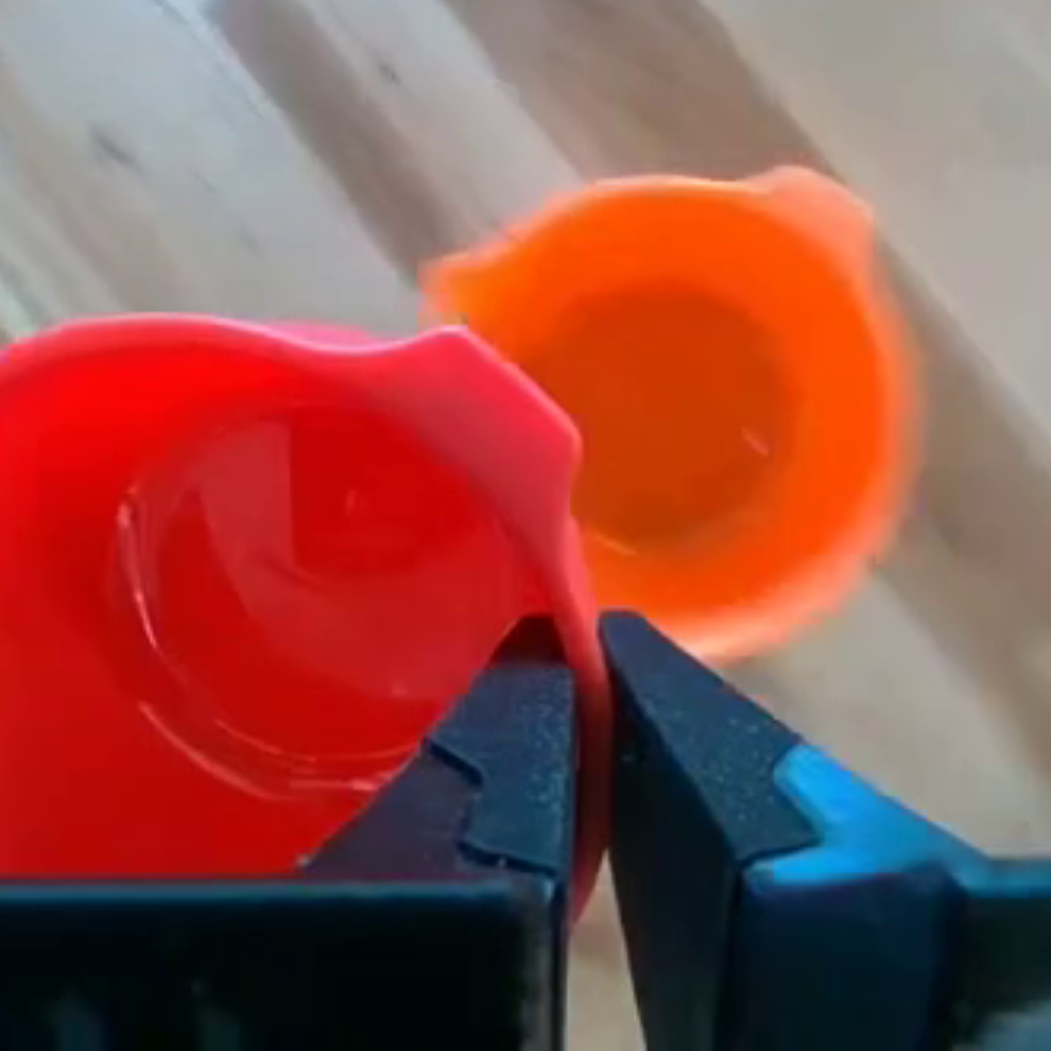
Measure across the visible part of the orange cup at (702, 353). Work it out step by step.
Physical size ≈ 8.3 cm
Edge pixels: (601, 183), (844, 591)
Size in the image = √((844 − 601)² + (591 − 183)²) = 475 px
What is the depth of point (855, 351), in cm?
18.3
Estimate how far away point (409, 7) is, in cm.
23.1
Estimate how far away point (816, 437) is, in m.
0.212
